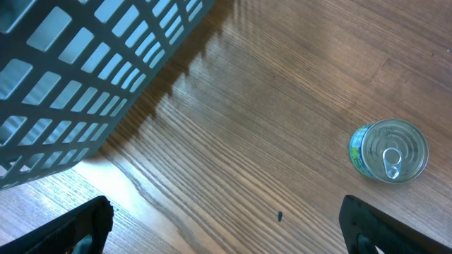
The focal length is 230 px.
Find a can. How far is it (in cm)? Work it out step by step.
Pixel: (388, 149)
Opposite edges: (388, 119), (388, 182)
Span in the image = 182 - 119 = 63 px
Real span ≈ 7.3 cm
Depth = focal length · real span / span in the image = 230 · 7.3 / 63 = 26.7 cm
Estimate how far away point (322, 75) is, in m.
0.308
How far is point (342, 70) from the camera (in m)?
0.307
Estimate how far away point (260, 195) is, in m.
0.298
